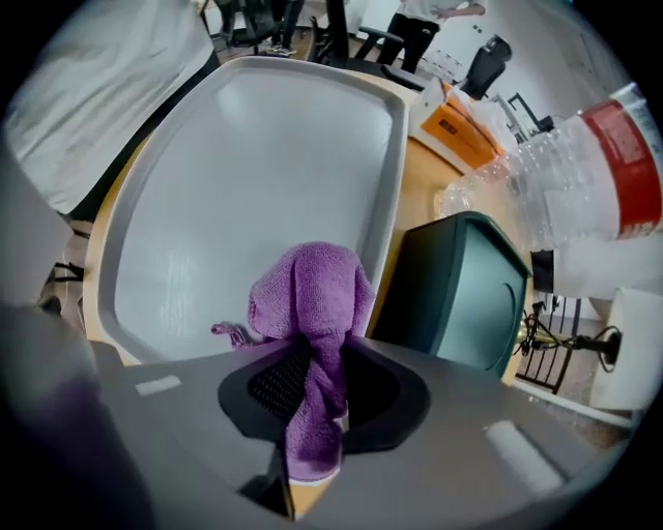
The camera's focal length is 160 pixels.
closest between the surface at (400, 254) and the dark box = dark box
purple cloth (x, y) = (309, 295)
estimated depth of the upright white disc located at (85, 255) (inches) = Not in the image
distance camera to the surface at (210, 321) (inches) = 4.8
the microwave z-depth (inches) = Not in the image
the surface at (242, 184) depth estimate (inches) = 5.1
